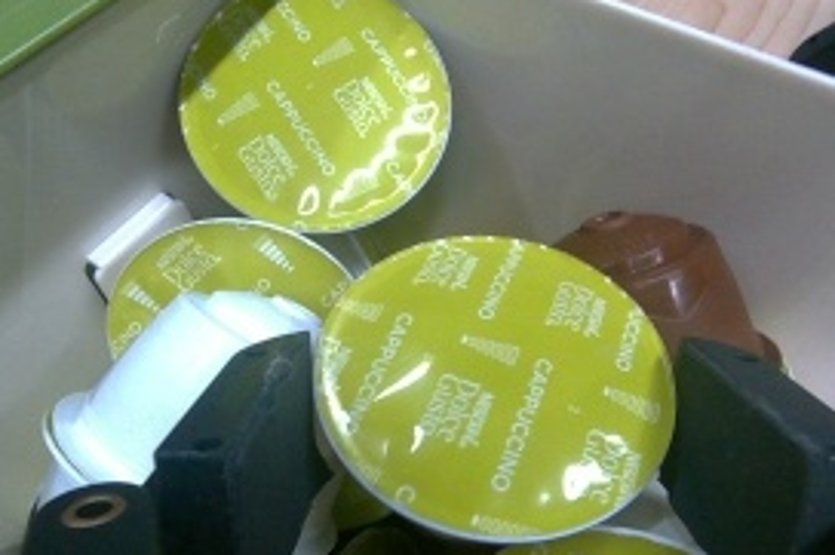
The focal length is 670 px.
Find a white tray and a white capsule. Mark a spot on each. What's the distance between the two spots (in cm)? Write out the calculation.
White tray: pixel (762, 136), depth ~ 11.2 cm
White capsule: pixel (155, 390), depth ~ 10.3 cm
Offset in the image plane ~ 10.8 cm
Depth offset = 11.2 - 10.3 = 0.9 cm
Total distance = sqrt(offset in the image plane**2 + depth offset**2) = sqrt(10.8**2 + 0.9**2) = 10.8 cm
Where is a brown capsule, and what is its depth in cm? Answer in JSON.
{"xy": [670, 274], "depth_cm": 11.8}
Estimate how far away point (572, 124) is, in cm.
13.2
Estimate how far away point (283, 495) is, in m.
0.084
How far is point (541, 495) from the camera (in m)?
0.079
